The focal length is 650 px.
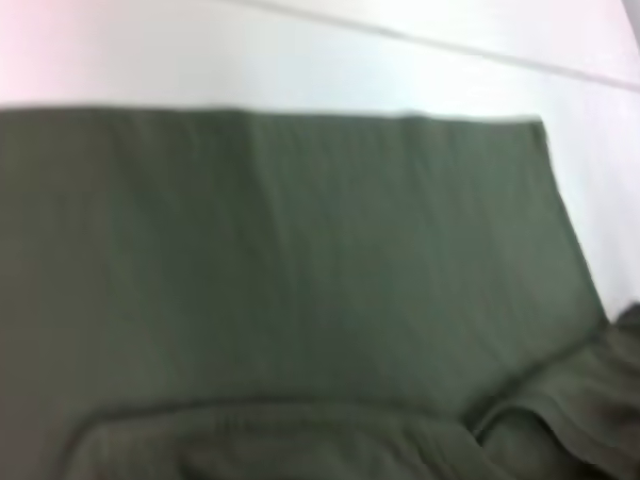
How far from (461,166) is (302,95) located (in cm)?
14.1

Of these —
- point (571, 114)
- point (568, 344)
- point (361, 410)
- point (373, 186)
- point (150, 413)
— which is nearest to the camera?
point (150, 413)

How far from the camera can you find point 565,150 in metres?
0.60

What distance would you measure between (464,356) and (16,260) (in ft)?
0.90

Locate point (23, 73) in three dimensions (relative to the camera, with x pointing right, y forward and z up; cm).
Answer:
(-13.3, 29.3, 7.5)

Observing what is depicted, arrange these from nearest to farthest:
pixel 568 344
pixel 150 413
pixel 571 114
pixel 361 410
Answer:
pixel 150 413
pixel 361 410
pixel 568 344
pixel 571 114

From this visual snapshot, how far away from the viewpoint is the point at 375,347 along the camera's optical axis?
1.228 feet

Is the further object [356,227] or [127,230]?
[356,227]

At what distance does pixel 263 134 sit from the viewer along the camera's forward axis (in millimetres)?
373

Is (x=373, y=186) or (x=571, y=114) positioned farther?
(x=571, y=114)

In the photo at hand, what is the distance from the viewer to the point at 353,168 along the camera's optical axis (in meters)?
0.41

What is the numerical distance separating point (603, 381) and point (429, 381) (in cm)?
16.6

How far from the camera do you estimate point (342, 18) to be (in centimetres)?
45.1

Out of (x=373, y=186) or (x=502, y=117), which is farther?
(x=502, y=117)

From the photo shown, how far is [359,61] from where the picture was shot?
1.474ft

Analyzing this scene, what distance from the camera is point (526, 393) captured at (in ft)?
1.43

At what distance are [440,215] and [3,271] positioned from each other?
282 mm

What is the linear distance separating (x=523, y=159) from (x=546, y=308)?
12.7 cm

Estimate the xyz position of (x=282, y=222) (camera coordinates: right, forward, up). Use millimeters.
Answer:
(-21, 363, 10)

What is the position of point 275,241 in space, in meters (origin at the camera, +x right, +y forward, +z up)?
(-0.025, 0.355, -0.001)

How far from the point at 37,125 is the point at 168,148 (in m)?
0.06

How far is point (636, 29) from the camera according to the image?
2.684 feet

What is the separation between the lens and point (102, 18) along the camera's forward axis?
328 millimetres
